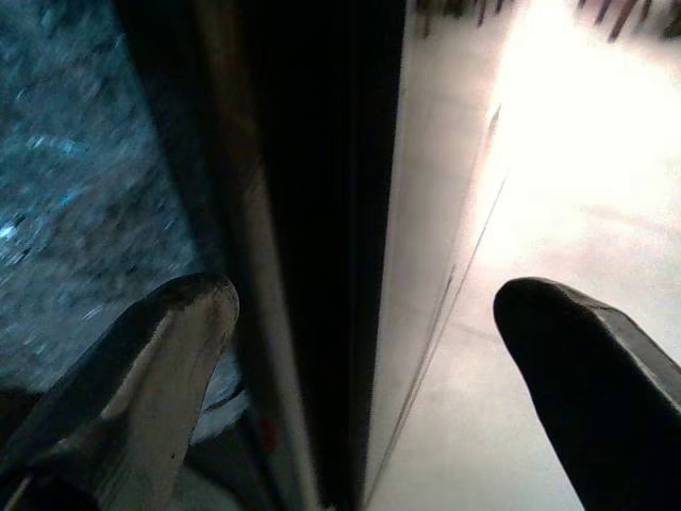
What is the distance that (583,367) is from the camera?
0.241 ft

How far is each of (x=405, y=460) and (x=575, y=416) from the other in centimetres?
75.2

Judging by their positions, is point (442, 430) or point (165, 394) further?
point (442, 430)

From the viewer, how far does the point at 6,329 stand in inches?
7.04

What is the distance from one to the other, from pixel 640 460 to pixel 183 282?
3.28 inches

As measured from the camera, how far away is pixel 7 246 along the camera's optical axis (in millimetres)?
155

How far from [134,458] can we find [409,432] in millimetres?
787

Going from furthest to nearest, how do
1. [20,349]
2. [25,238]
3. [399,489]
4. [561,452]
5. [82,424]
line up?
[399,489] > [20,349] > [25,238] > [561,452] > [82,424]

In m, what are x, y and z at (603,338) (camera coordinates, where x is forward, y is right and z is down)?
(0.069, 0.043, 0.014)

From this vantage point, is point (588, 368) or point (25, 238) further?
point (25, 238)

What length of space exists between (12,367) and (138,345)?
7.19 inches

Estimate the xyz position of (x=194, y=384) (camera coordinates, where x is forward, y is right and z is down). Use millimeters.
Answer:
(81, -28, 25)

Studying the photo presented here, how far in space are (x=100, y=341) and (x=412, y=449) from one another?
2.568 ft

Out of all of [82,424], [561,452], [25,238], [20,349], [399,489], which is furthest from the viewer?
[399,489]

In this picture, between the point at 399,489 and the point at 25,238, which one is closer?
the point at 25,238

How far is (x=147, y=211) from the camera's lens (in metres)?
0.159

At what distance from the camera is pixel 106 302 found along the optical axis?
182mm

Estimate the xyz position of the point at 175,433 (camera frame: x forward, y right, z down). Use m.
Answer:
(0.072, -0.028, 0.030)

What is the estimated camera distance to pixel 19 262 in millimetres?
160

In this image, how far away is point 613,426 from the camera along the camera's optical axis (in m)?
0.067

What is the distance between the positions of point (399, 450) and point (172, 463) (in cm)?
76.6

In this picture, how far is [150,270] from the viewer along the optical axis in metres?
0.174

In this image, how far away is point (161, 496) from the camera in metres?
0.068
